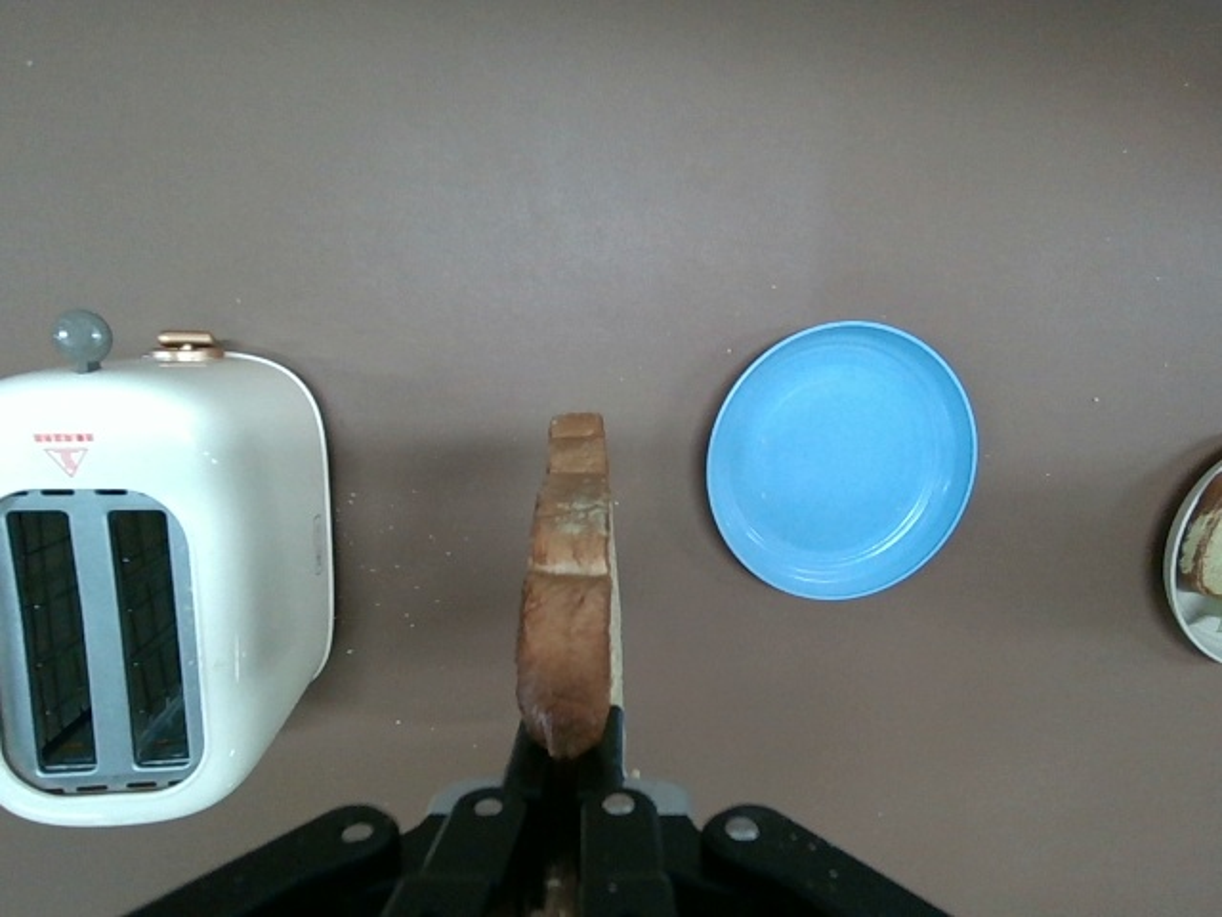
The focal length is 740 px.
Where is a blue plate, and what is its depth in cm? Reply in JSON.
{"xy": [842, 447], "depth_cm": 53.3}
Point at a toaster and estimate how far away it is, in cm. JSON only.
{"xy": [167, 577], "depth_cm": 37.5}
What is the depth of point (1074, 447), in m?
0.564
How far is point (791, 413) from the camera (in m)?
0.523
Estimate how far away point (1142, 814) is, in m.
0.636
